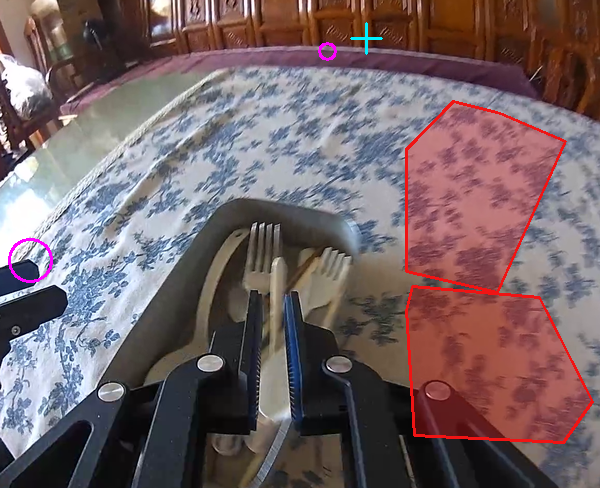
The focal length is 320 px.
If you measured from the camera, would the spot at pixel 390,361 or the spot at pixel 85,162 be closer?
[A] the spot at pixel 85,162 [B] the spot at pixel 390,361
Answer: [B]
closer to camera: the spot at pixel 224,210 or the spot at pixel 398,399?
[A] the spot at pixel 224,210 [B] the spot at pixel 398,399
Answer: [B]
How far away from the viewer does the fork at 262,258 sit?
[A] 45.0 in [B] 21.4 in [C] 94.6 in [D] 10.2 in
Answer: [D]
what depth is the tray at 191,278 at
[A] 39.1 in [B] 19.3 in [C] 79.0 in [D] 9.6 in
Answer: [D]
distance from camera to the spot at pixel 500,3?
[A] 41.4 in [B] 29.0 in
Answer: [B]
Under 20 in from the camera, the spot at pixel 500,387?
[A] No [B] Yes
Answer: [B]
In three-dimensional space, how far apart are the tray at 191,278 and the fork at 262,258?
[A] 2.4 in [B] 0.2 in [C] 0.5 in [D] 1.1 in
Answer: [A]
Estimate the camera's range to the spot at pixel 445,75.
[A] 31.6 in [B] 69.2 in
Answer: [A]
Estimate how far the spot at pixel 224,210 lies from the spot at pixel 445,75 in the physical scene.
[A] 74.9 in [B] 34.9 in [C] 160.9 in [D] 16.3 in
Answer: [B]
